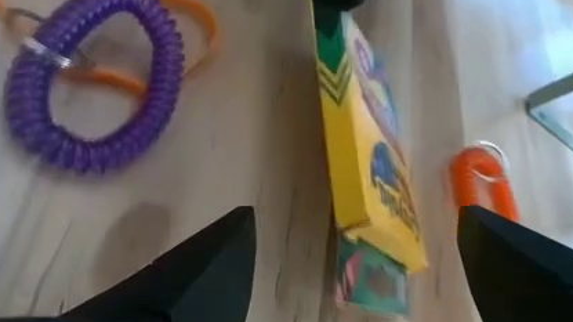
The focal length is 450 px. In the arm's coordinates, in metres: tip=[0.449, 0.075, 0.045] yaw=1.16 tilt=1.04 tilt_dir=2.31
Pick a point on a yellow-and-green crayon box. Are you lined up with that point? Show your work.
Yellow-and-green crayon box: pixel (374, 212)
Going straight down, the gripper lands at: (337, 231)
Offset right in the picture ≈ 0.012 m
Offset up in the picture ≈ 0.007 m
Picture right, in the arm's axes = (cos(yaw), sin(yaw)) = (cos(1.16), sin(1.16)) = (0.399, 0.917)
Picture up, in the arm's axes = (-sin(yaw), cos(yaw)) = (-0.917, 0.399)
Move = offset right · picture right + offset up · picture up = 0.012 · (0.399, 0.917) + 0.007 · (-0.917, 0.399) = (-0.002, 0.014) m
New position = tip + move = (0.449, 0.075) + (-0.002, 0.014) = (0.447, 0.089) m
Distance to move = √((-0.002)² + 0.014²) = 0.014 m
Lined up (within 0.02 m)? 0.014 < 0.02, so yes
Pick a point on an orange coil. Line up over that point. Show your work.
Orange coil: pixel (475, 166)
Going straight down, the gripper lands at: (337, 231)
Offset right in the picture ≈ 0.122 m
Offset up in the picture ≈ 0.074 m
Picture right, in the arm's axes = (cos(yaw), sin(yaw)) = (cos(1.16), sin(1.16)) = (0.399, 0.917)
Picture up, in the arm's axes = (-sin(yaw), cos(yaw)) = (-0.917, 0.399)
Move = offset right · picture right + offset up · picture up = 0.122 · (0.399, 0.917) + 0.074 · (-0.917, 0.399) = (-0.019, 0.141) m
New position = tip + move = (0.449, 0.075) + (-0.019, 0.141) = (0.430, 0.216) m
Distance to move = √((-0.019)² + 0.141²) = 0.142 m
Already lined up (within 0.02 m)? 0.142 ≥ 0.02, so no
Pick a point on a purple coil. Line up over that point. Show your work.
Purple coil: pixel (76, 154)
Going straight down, the gripper lands at: (337, 231)
Offset right in the picture ≈ -0.063 m
Offset up in the picture ≈ 0.017 m
Picture right, in the arm's axes = (cos(yaw), sin(yaw)) = (cos(1.16), sin(1.16)) = (0.399, 0.917)
Picture up, in the arm's axes = (-sin(yaw), cos(yaw)) = (-0.917, 0.399)
Move = offset right · picture right + offset up · picture up = -0.063 · (0.399, 0.917) + 0.017 · (-0.917, 0.399) = (-0.041, -0.051) m
New position = tip + move = (0.449, 0.075) + (-0.041, -0.051) = (0.408, 0.024) m
Distance to move = √((-0.041)² + (-0.051)²) = 0.065 m
Already lined up (within 0.02 m)? 0.065 ≥ 0.02, so no
